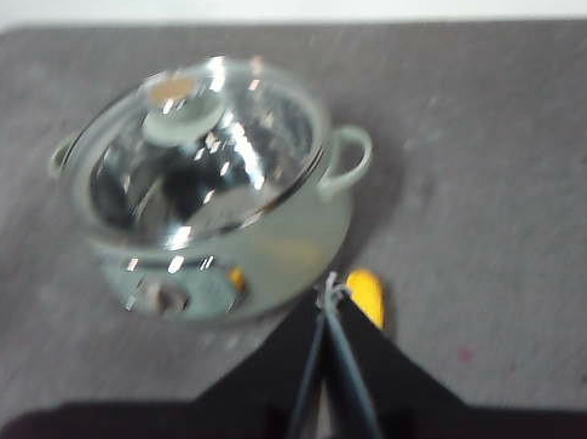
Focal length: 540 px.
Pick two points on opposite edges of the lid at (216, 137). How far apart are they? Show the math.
Actual size ≈ 21.9 cm
Edges: (87, 224), (299, 83)
Size in the image = √((299 − 87)² + (224 − 83)²) = 255 px
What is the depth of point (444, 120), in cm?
64.0
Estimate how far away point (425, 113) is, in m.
0.654
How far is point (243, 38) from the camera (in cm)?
85.0
